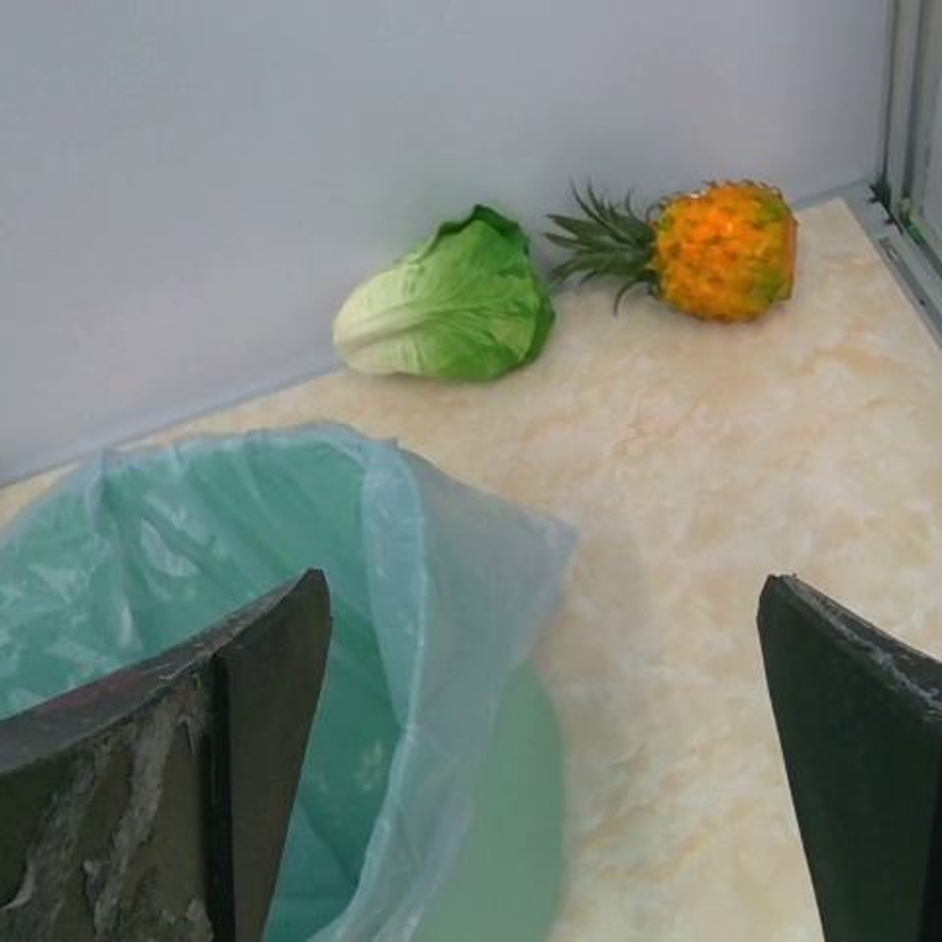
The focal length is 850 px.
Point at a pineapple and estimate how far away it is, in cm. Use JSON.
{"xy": [707, 246], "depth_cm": 60.2}
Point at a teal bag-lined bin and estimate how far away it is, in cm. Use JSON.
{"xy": [181, 524], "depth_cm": 38.8}
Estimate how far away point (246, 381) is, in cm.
76.8
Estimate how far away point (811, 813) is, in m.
0.121
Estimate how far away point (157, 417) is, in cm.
78.0
